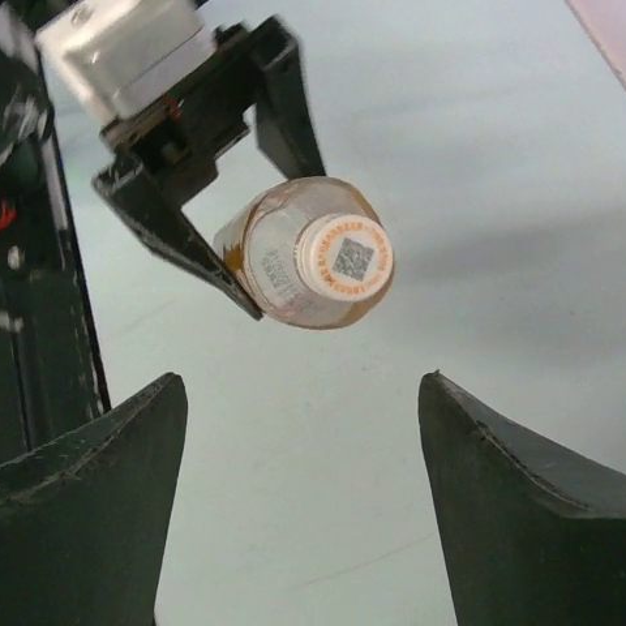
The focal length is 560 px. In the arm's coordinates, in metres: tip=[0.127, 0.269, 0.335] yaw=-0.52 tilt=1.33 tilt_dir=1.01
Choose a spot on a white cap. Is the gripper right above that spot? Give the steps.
White cap: pixel (342, 251)
Spot straight below the gripper: (242, 512)
Gap right in the picture ~ 0.016 m
Gap up in the picture ~ 0.052 m
Picture right, in the arm's axes = (cos(yaw), sin(yaw)) = (cos(-0.52), sin(-0.52)) = (0.868, -0.497)
Picture up, in the arm's axes = (-sin(yaw), cos(yaw)) = (0.497, 0.868)
Move = gap right * picture right + gap up * picture up = 0.016 * (0.868, -0.497) + 0.052 * (0.497, 0.868) = (0.040, 0.037) m
Goal = tip + move = (0.127, 0.269) + (0.040, 0.037) = (0.167, 0.306) m
Length of the move = sqrt(0.040**2 + 0.037**2) = 0.054 m
Lined up (within 0.02 m)? 0.054 >= 0.02, so no
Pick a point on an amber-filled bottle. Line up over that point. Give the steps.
Amber-filled bottle: pixel (304, 244)
Spot straight below the gripper: (242, 512)
Gap right in the picture ~ 0.004 m
Gap up in the picture ~ 0.054 m
Picture right, in the arm's axes = (cos(yaw), sin(yaw)) = (cos(-0.52), sin(-0.52)) = (0.868, -0.497)
Picture up, in the arm's axes = (-sin(yaw), cos(yaw)) = (0.497, 0.868)
Move = gap right * picture right + gap up * picture up = 0.004 * (0.868, -0.497) + 0.054 * (0.497, 0.868) = (0.030, 0.045) m
Goal = tip + move = (0.127, 0.269) + (0.030, 0.045) = (0.157, 0.314) m
Length of the move = sqrt(0.030**2 + 0.045**2) = 0.054 m
Lined up already (within 0.02 m)? 0.054 >= 0.02, so no
